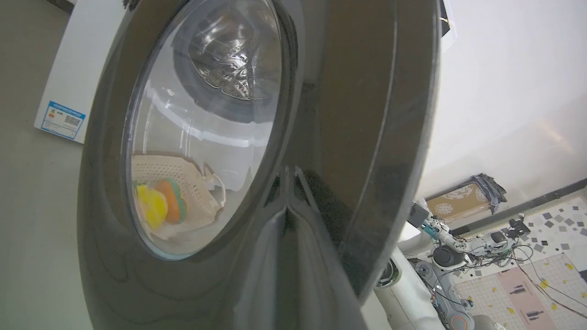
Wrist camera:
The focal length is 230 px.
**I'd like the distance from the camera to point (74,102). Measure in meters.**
about 0.486 m

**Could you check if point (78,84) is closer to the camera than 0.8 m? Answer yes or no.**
yes

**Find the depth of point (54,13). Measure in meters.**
about 0.639 m

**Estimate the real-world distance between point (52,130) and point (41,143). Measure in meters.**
about 0.043 m

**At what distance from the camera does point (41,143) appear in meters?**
about 0.497 m

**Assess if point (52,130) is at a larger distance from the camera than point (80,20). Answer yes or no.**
yes

